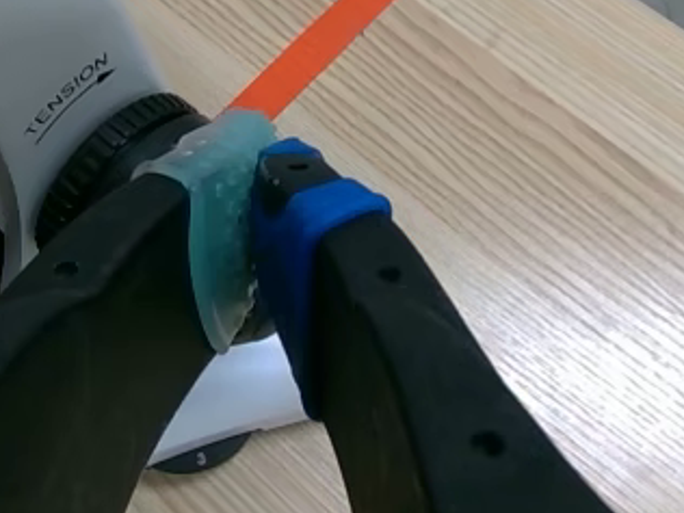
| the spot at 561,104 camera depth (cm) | 38.4 |
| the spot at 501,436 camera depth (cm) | 7.2 |
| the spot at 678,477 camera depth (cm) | 33.9 |
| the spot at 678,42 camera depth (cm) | 39.8 |
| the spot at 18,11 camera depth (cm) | 15.9 |
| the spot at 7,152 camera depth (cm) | 18.3 |
